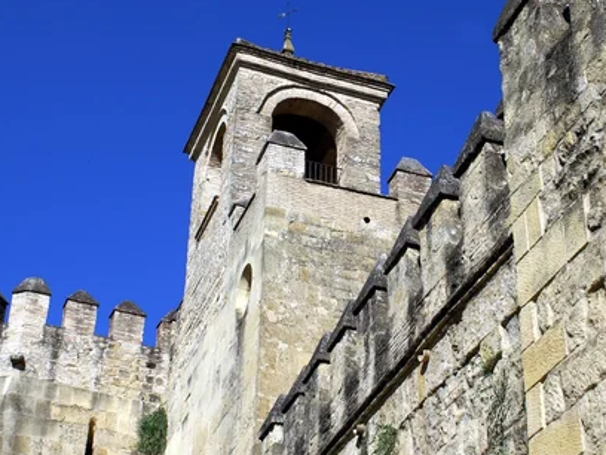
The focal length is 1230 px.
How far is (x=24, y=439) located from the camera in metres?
14.4

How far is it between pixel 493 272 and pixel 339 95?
9.57 m

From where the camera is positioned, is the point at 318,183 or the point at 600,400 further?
the point at 318,183

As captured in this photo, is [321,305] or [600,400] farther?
[321,305]

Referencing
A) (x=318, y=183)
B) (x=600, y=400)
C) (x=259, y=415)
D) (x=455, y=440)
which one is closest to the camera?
(x=600, y=400)

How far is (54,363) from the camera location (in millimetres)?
15144

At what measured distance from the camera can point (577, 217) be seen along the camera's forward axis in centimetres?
486

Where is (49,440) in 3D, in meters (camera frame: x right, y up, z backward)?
(-2.98, -2.51, -14.46)

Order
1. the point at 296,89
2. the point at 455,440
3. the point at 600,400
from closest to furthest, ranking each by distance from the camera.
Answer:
the point at 600,400 → the point at 455,440 → the point at 296,89

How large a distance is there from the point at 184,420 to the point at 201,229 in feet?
8.44

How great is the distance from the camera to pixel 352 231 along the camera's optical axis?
42.6 feet

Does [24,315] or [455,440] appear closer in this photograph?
[455,440]

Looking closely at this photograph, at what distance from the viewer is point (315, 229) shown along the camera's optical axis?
1272 cm

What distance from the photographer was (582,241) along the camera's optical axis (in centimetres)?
477

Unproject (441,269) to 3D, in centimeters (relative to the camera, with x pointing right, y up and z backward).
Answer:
(81, -25, -712)

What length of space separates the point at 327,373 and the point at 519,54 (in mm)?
3956

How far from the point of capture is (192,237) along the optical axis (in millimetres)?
15897

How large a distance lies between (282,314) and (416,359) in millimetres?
4575

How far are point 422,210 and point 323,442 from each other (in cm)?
220

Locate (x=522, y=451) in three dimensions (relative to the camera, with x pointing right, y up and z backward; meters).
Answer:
(1.02, -1.04, -5.71)

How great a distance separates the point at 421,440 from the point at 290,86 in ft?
29.8

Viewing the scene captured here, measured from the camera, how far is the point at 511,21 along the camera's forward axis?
6031 millimetres

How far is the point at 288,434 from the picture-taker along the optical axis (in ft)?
32.3
